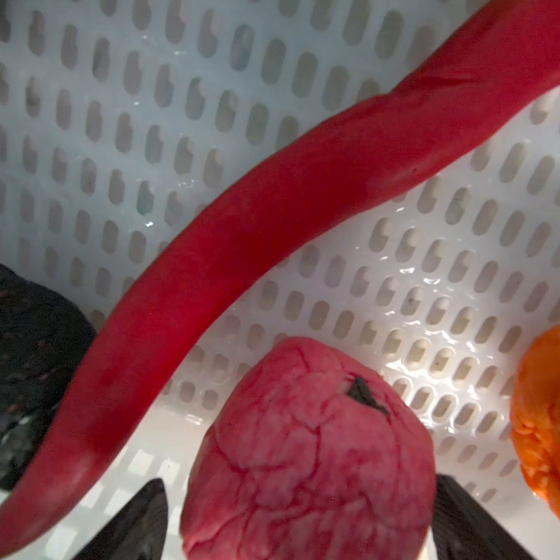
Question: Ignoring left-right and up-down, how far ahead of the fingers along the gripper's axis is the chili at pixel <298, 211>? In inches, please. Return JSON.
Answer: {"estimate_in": 1.1}

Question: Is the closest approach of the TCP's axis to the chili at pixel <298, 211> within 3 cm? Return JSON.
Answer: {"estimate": false}

